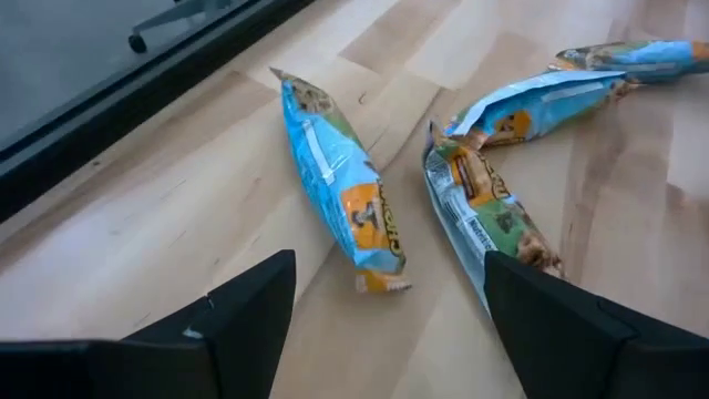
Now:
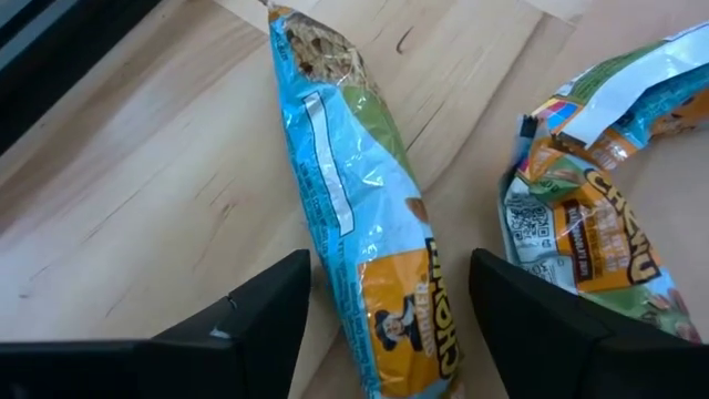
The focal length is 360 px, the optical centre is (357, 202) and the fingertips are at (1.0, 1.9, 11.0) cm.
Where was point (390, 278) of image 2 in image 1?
[357, 195]
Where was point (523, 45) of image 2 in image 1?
[430, 102]
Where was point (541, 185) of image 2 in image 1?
[441, 146]
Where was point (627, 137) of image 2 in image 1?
[483, 131]
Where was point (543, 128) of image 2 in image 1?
[443, 134]
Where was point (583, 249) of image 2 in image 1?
[467, 180]
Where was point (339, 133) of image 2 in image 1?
[323, 136]
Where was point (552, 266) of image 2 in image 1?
[453, 193]
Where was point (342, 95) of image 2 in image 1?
[324, 119]
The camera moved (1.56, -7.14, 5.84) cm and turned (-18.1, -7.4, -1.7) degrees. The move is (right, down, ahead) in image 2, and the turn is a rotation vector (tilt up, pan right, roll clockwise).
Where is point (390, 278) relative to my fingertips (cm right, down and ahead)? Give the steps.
Match in image 1: (357, 195)
Lens distortion: small
Corrected for the turn = (357, 195) rotated by (18.1, 7.4, 1.7) degrees = (408, 77)
Parallax in y = 77 - 278 = -201 px
Pixels from centre = 77 - 202 = -125 px
Depth = (focal length · move down - pixels from centre · move ahead) / parallax = (360 · (-7.14) - (-125) · 5.84) / (-201) = (-2570.4 - (-730)) / (-201) = -1840.4 / (-201) = 9.2 cm
Right of the camera = (x - centre x) · depth / focal length = (390 - 357) · 9.2 / 360 = 0.8 cm
Down from the camera = (y - centre y) · depth / focal length = (278 - 202) · 9.2 / 360 = 1.9 cm
Offset = (right, down, depth) - fingertips = (0.8, 1.9, 9.2) - (1.0, 1.9, 11.0) = (-0.2, 0.0, -1.8) cm
Between the fingers? yes
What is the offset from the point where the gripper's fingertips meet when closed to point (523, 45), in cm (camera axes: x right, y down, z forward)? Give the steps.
Match in image 1: (430, 102)
Lens distortion: small
Corrected for the turn = (430, 102) rotated by (18.1, 7.4, 1.7) degrees = (502, -41)
Parallax in y = -41 - 45 = -86 px
Pixels from centre = -41 - 202 = -243 px
Depth = (focal length · move down - pixels from centre · move ahead) / parallax = (360 · (-7.14) - (-243) · 5.84) / (-86) = (-2570.4 - (-1419.12)) / (-86) = -1151.28 / (-86) = 13.4 cm
Right of the camera = (x - centre x) · depth / focal length = (523 - 357) · 13.4 / 360 = 6.2 cm
Down from the camera = (y - centre y) · depth / focal length = (45 - 202) · 13.4 / 360 = -5.8 cm
Offset = (right, down, depth) - fingertips = (6.2, -5.8, 13.4) - (1.0, 1.9, 11.0) = (5.2, -7.7, 2.4) cm
Between the fingers? no
